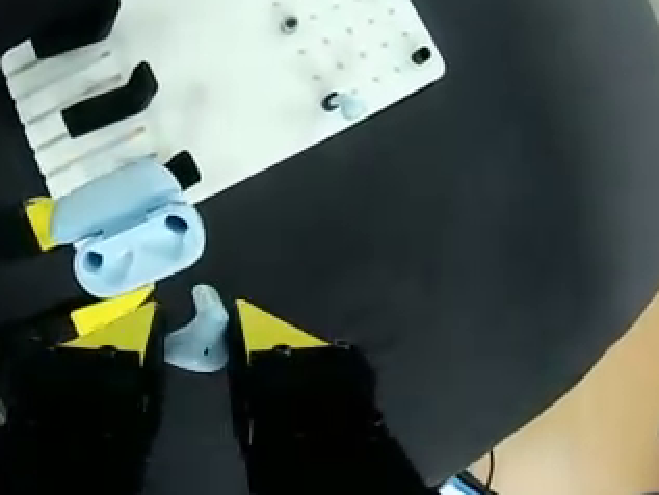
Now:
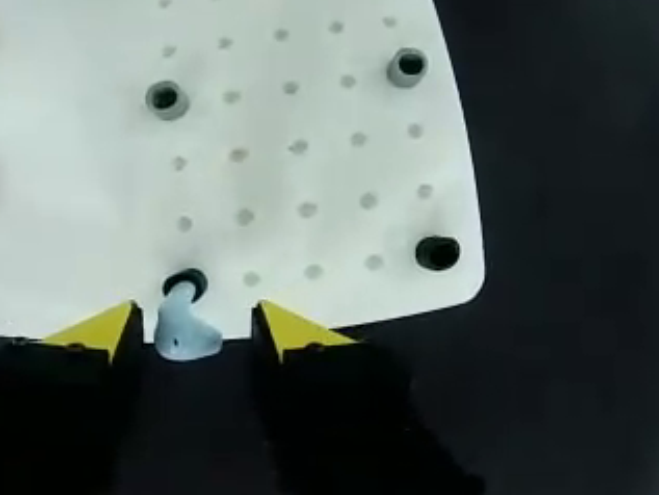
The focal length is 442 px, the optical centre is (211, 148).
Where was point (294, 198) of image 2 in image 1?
[355, 52]
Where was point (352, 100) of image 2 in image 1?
[362, 5]
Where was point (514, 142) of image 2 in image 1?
[434, 5]
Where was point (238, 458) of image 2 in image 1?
[379, 189]
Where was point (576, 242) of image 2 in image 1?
[480, 41]
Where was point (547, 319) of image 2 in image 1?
[482, 79]
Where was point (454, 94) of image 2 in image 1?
out of view
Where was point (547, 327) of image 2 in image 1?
[484, 83]
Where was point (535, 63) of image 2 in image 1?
out of view
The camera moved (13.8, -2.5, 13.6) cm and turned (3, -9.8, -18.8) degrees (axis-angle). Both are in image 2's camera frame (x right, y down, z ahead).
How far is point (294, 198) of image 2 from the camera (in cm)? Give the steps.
In image 1: (355, 52)
Lens distortion: too large to triangulate
Estimated depth ≈ 13.7 cm
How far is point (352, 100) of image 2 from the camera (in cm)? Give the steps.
In image 1: (362, 5)
Lens distortion: too large to triangulate
Estimated depth ≈ 13.9 cm
